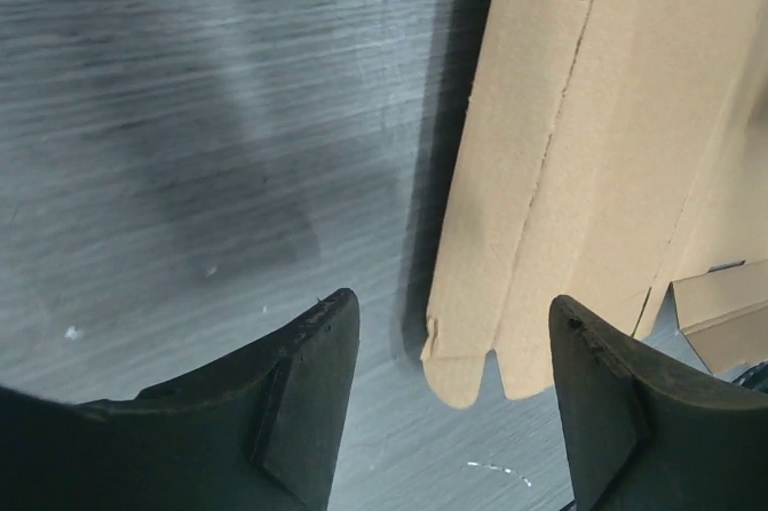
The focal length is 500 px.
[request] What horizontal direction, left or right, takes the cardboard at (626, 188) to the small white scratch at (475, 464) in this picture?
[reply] Left.
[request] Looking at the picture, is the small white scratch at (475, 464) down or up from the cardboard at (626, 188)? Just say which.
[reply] Down.
